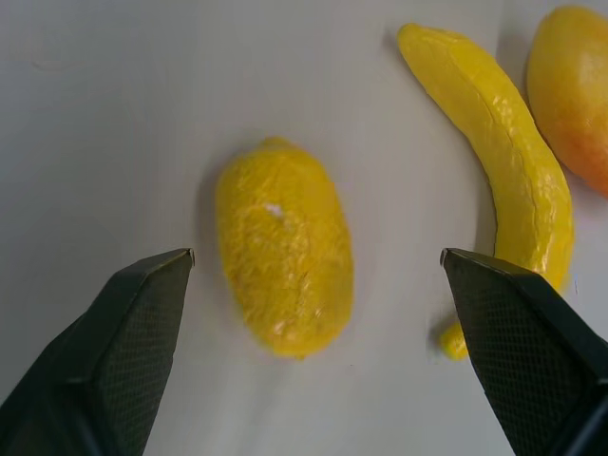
- closer to viewer the surface at (532, 296) vs the surface at (315, 134): The surface at (532, 296)
- which farther the lemon seen at (284, 256) or the surface at (402, 56): The surface at (402, 56)
- sensor-to-surface at (602, 85) distance: 17 centimeters
- lens-to-surface at (503, 129) distance: 17 centimeters
- measured depth of the surface at (583, 59): 17 centimeters
- sensor-to-surface at (474, 142) distance: 19 centimeters
- Euclidean distance the lemon seen at (284, 256) to the surface at (503, 129): 12 centimeters
